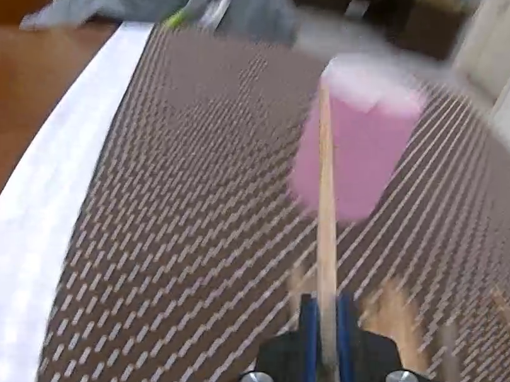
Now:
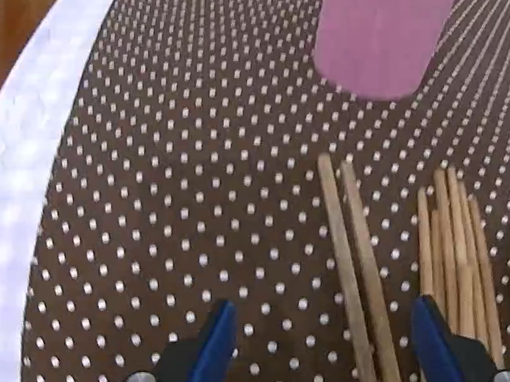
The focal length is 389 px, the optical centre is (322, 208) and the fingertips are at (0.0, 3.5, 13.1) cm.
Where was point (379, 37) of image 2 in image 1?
[344, 173]
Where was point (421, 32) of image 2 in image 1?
[378, 170]
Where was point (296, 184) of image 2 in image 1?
[267, 289]
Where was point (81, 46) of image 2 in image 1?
[96, 131]
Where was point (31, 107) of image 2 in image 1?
[52, 177]
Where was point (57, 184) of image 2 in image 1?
[77, 251]
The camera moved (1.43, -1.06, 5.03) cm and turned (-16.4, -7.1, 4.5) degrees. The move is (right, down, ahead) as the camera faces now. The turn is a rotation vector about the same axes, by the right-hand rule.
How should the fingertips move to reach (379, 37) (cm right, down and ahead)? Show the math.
Match in image 1: (344, 173)
Lens distortion: too large to triangulate
Depth ≈ 20.8 cm
Right of the camera ≈ 3.3 cm
Down from the camera ≈ -9.9 cm
Offset = (right, down, depth) - fingertips = (3.3, -9.9, 20.8) - (0.0, 3.5, 13.1) = (3.3, -13.4, 7.7) cm
Between the fingers? no
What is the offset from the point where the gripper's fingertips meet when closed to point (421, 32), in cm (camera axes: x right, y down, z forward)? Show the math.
Match in image 1: (378, 170)
Lens distortion: too large to triangulate
Depth ≈ 20.6 cm
Right of the camera ≈ 5.8 cm
Down from the camera ≈ -10.3 cm
Offset = (right, down, depth) - fingertips = (5.8, -10.3, 20.6) - (0.0, 3.5, 13.1) = (5.8, -13.8, 7.5) cm
Between the fingers? no
